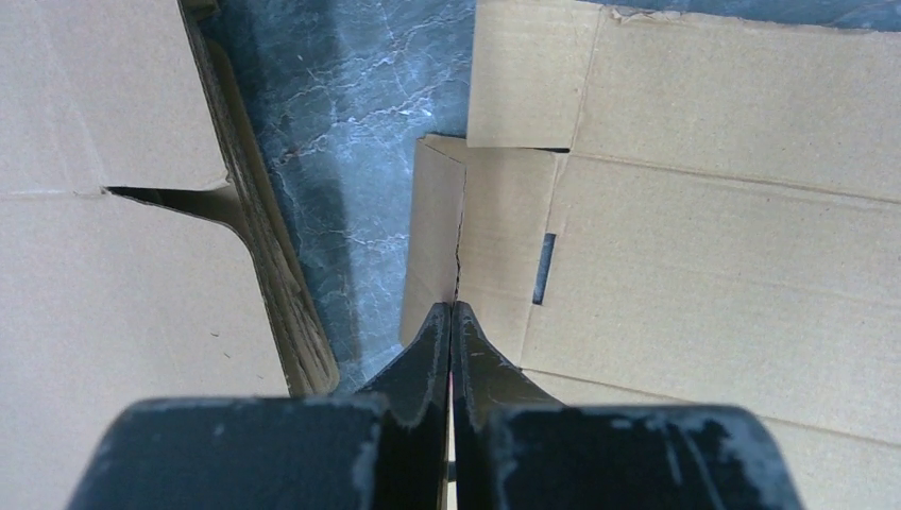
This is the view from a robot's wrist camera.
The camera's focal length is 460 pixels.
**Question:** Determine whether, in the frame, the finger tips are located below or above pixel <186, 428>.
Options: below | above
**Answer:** above

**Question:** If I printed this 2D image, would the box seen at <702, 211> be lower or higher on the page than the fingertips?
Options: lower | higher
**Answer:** higher

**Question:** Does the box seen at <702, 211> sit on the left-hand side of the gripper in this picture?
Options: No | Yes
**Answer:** No

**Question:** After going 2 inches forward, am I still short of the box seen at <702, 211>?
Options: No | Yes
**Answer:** No

